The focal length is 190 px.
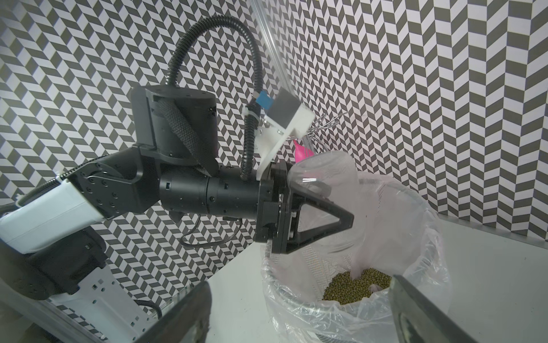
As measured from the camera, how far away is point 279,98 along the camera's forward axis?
195 mm

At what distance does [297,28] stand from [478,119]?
1.807 ft

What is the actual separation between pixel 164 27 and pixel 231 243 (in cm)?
75.1

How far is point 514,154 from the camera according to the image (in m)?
0.36

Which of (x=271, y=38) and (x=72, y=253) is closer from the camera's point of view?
(x=72, y=253)

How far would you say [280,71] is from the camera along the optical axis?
0.80 meters

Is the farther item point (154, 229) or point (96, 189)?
point (154, 229)

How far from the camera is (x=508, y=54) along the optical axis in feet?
1.00

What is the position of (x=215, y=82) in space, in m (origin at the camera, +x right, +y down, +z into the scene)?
(-0.259, -0.324, 0.692)

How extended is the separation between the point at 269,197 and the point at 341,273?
0.36 meters

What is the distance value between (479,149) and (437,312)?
0.49 m

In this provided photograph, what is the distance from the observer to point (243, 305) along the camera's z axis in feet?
1.83

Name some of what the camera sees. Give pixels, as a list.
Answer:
- tilted jar (323, 177)

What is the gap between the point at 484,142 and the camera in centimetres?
38.3

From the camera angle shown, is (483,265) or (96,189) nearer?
(96,189)

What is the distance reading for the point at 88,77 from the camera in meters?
0.53

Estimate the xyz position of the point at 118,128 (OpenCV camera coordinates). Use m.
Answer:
(-0.512, -0.142, 0.582)

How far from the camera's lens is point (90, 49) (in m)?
0.53
